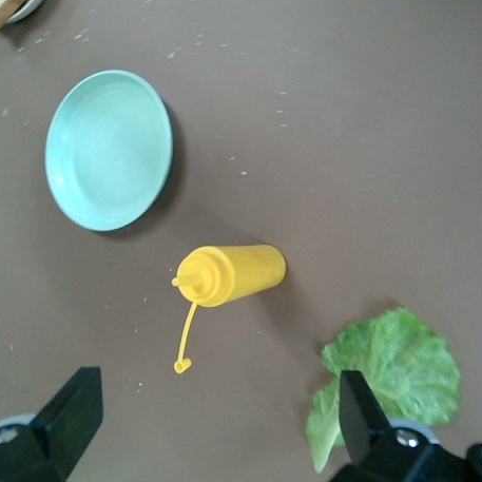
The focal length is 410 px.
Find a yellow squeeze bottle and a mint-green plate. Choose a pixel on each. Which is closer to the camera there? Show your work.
Yellow squeeze bottle: pixel (217, 275), depth ≈ 30.5 cm
Mint-green plate: pixel (109, 147), depth ≈ 53.0 cm
Comparison: 30.5 < 53.0
Answer: yellow squeeze bottle
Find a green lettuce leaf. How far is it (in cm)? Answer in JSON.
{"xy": [407, 365], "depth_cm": 37.4}
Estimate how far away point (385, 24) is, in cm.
39.9
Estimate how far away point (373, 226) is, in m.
0.403
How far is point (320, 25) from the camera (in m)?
0.425
